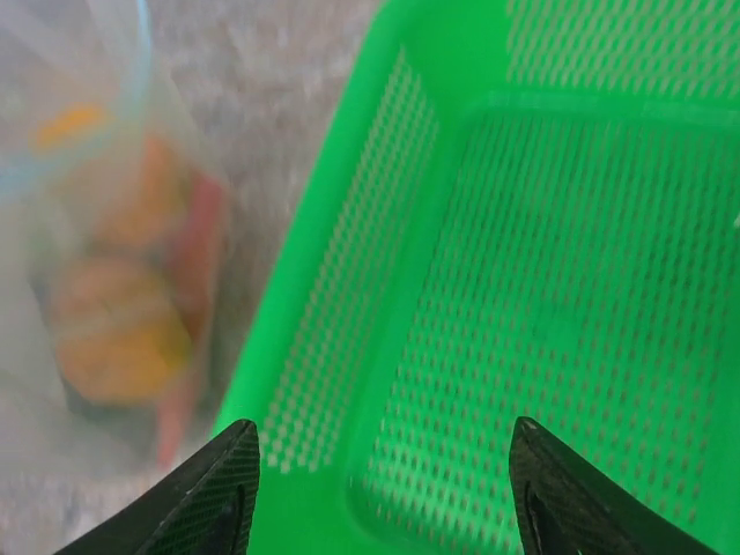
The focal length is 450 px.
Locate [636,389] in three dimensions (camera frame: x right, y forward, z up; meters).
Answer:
(0.143, 0.244, -0.060)

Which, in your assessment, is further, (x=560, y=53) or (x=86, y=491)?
(x=86, y=491)

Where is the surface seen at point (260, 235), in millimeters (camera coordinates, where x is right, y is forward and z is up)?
(-89, 357, 34)

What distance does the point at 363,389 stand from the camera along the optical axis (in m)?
0.285

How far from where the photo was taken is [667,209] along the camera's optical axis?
0.874 feet

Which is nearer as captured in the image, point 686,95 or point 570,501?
point 570,501

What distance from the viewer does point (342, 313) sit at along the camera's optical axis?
0.256 metres

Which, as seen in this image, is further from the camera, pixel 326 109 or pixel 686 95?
pixel 326 109

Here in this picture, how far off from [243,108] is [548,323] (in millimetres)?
316

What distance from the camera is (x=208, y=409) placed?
324 mm

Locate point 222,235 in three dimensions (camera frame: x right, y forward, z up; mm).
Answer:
(-123, 367, 35)

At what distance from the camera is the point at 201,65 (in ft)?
1.442

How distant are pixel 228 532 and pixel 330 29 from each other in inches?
16.47

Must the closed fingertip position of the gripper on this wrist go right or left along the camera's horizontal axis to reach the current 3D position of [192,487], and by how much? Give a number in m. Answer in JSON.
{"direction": "left", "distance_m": 0.028}

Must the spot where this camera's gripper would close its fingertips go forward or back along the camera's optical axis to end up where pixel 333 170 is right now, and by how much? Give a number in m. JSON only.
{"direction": "forward", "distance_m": 0.140}

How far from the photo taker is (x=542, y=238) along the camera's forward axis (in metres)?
0.285

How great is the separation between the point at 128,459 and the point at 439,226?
284 millimetres

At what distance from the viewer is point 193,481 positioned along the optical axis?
6.7cm

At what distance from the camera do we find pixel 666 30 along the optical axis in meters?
0.245

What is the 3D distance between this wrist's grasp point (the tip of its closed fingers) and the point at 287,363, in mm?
138

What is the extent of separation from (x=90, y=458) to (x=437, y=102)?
0.366 m

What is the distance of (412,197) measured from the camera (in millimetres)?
298

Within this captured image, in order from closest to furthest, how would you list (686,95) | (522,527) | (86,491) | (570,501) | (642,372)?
(570,501) < (522,527) < (642,372) < (686,95) < (86,491)

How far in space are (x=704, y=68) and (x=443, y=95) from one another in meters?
0.149

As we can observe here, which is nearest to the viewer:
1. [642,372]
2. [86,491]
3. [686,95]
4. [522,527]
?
[522,527]

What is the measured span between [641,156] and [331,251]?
0.204 metres

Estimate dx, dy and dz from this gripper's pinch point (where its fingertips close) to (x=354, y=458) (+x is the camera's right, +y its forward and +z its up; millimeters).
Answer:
(-14, 183, -76)
